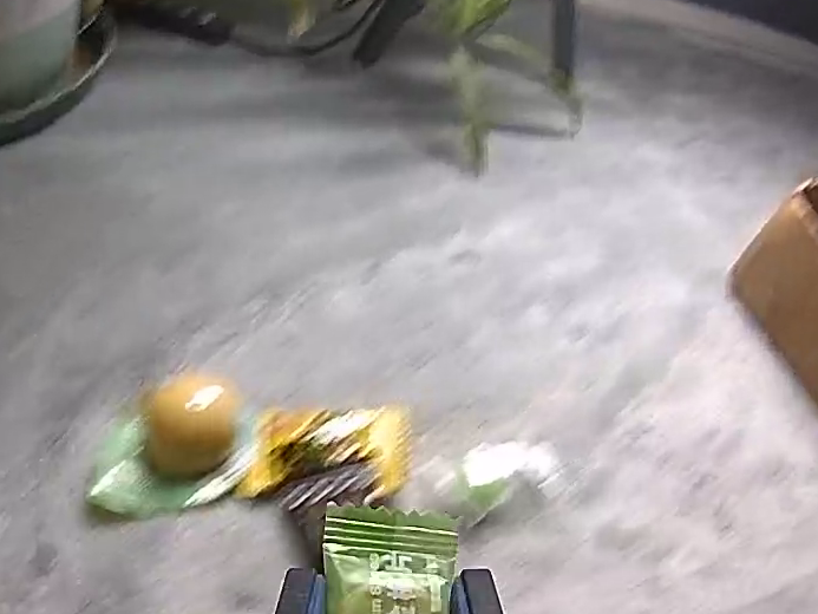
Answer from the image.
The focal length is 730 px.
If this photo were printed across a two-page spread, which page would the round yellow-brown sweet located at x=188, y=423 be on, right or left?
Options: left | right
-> left
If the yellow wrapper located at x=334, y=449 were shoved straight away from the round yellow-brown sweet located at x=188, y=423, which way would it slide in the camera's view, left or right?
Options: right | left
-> right
